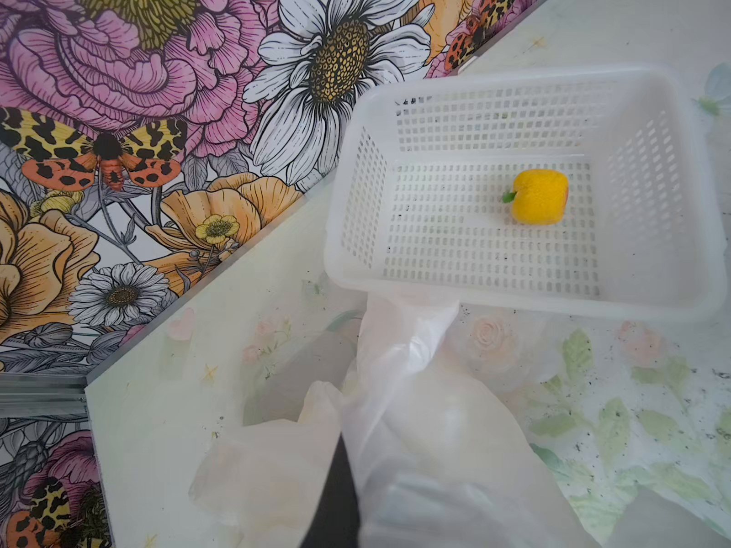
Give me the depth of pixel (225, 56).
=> 323 mm
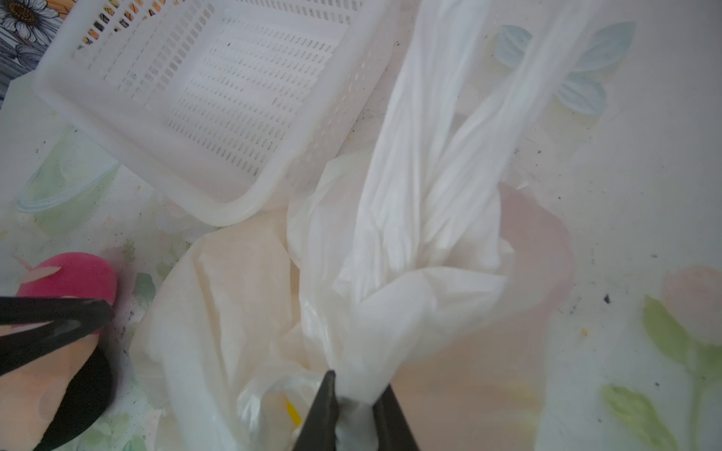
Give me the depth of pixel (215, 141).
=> 314 mm
